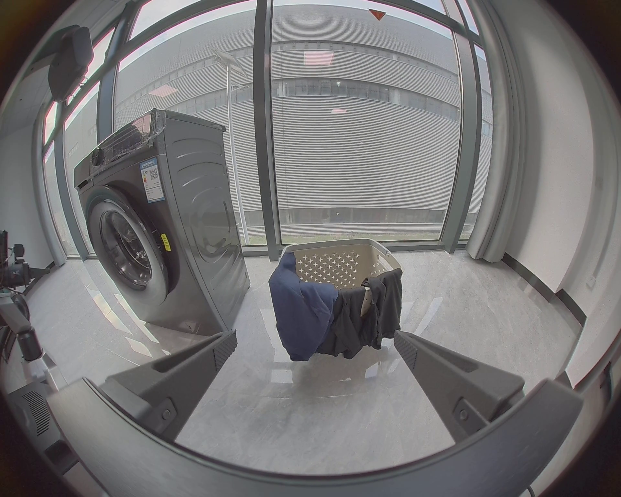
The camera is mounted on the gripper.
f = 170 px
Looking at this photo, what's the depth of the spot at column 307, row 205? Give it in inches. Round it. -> I'd say 46 in.
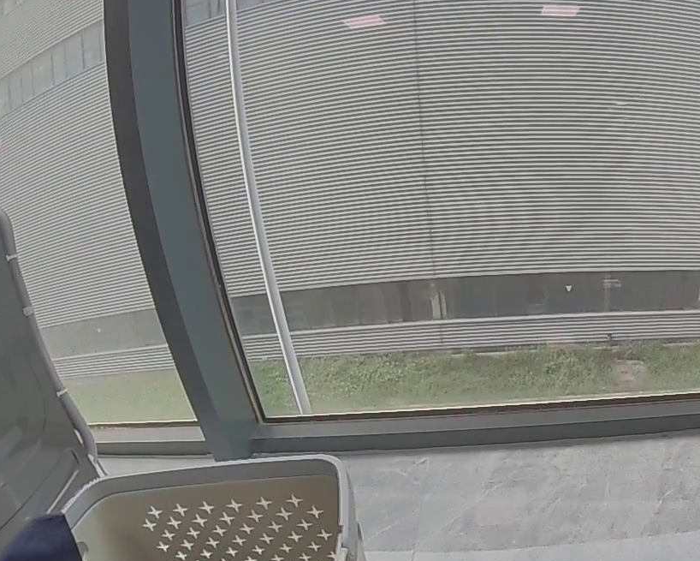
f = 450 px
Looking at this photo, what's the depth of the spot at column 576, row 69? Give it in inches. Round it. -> I'd say 31 in.
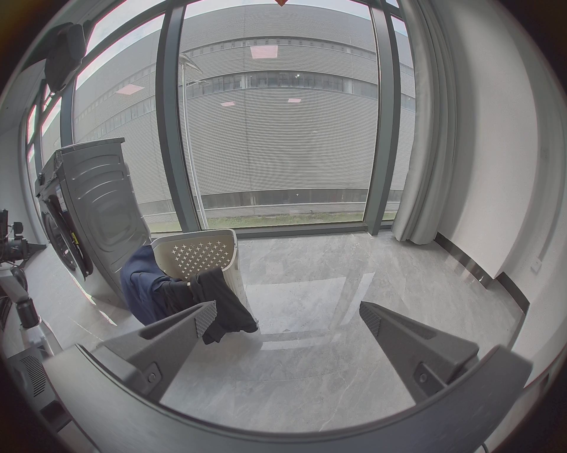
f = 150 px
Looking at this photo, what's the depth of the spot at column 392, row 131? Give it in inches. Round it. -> I'd say 31 in.
